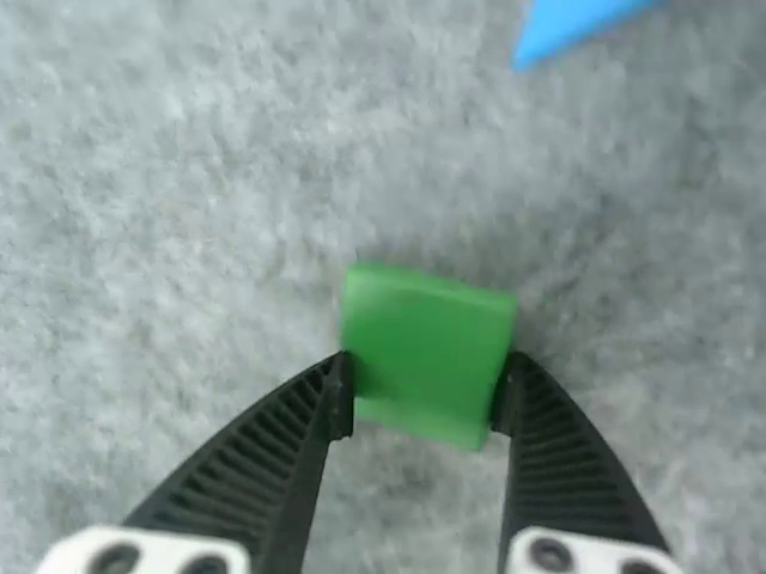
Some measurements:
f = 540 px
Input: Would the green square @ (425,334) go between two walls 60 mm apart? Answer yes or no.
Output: yes
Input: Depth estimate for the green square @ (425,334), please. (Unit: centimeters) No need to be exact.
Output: 11
